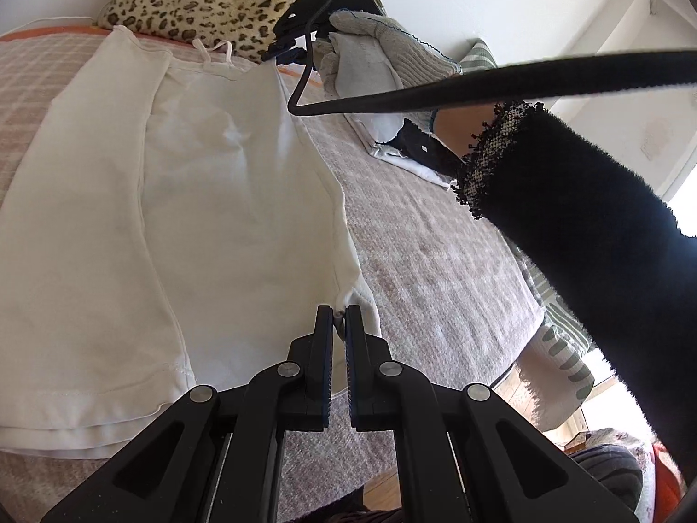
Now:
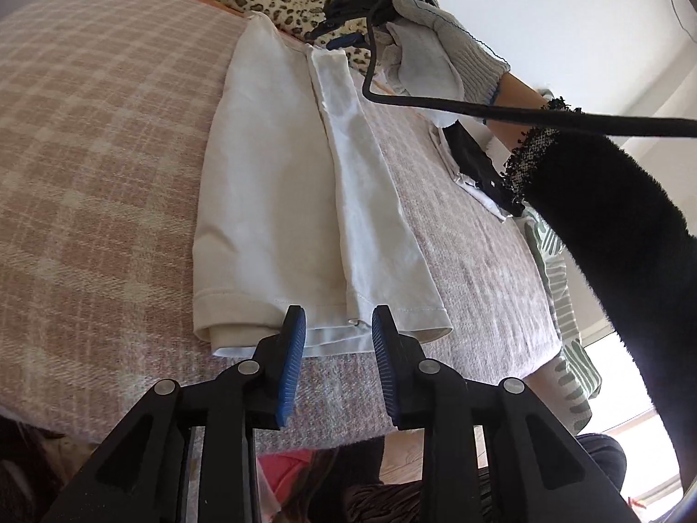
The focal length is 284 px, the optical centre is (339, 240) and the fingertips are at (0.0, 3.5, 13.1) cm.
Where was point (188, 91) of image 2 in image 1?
[10, 145]
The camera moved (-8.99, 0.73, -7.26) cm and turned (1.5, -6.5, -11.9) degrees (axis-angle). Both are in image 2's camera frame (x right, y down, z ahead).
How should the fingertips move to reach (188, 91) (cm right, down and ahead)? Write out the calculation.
In image 1: (10, 145)
Lens distortion: too large to triangulate
Estimated depth ≈ 18.6 cm
Right of the camera ≈ -12.5 cm
Down from the camera ≈ -12.3 cm
From the fingertips = (right, down, depth) - fingertips = (-12.5, -12.3, 18.6) - (0.0, 3.5, 13.1) = (-12.5, -15.8, 5.5) cm
Between the fingers? no
